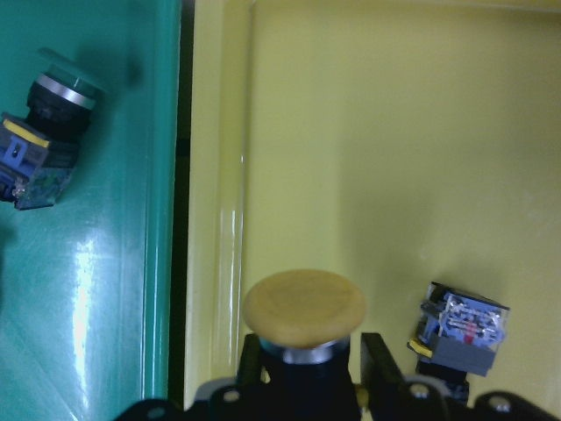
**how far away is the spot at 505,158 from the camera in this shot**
Close to 9.3in.

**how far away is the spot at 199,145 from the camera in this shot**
Close to 8.1in.

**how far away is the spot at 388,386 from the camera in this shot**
Close to 4.7in.

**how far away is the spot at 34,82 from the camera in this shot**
Close to 8.0in.

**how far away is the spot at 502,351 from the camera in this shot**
Close to 9.7in.

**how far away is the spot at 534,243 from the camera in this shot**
Close to 9.5in.

